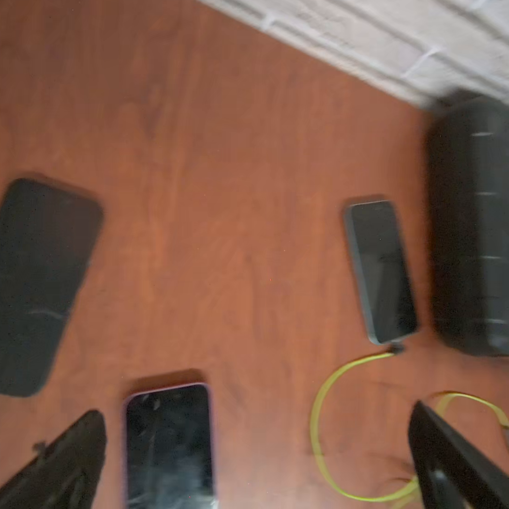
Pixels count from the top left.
[request] In which direction and by how much should the end effector translate sideways to align with the dark textured phone at (3,333)?
[1] left: 19.5 centimeters
[2] right: 19.5 centimeters
[reply] [1]
[request] So how far away from us is the dark textured phone at (3,333) in this picture?
[1] 50.4 centimeters
[2] 11.0 centimeters
[3] 23.5 centimeters
[4] 108.0 centimeters
[reply] [3]
